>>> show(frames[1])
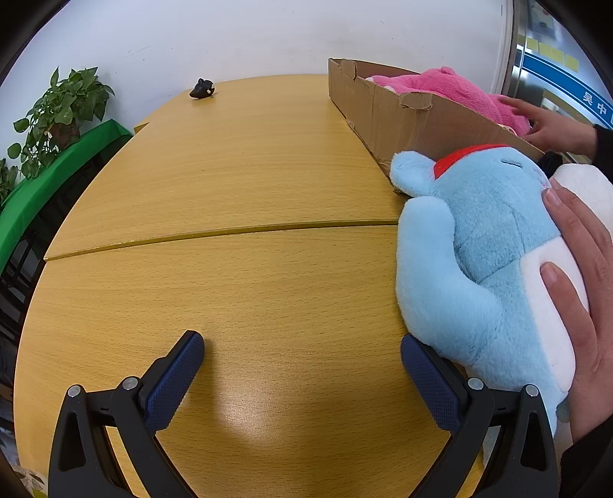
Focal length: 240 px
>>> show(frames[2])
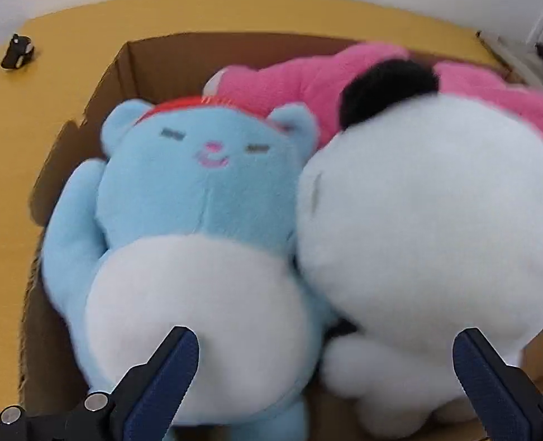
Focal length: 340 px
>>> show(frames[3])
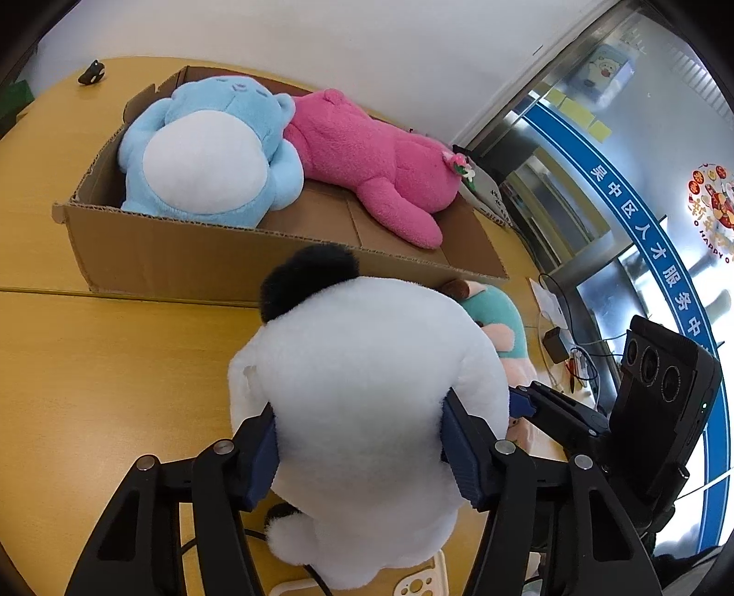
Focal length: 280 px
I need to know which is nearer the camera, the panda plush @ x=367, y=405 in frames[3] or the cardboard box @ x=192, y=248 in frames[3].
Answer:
the panda plush
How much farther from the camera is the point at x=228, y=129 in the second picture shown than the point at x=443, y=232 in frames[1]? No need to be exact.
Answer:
6 centimeters
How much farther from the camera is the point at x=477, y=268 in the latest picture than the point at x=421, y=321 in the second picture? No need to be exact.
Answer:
27 centimeters
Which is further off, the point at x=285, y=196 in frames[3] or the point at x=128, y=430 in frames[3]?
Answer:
the point at x=285, y=196 in frames[3]
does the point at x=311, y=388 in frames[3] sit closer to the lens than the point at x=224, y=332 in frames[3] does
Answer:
yep
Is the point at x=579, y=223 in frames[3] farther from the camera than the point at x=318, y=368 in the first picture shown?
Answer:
yep
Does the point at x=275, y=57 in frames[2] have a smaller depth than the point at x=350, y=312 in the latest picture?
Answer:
nope
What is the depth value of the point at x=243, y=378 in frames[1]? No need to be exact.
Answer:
11 centimeters
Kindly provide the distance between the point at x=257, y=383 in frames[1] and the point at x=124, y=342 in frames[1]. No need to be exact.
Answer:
9 centimeters
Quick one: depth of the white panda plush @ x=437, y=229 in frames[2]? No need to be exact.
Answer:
11 centimeters
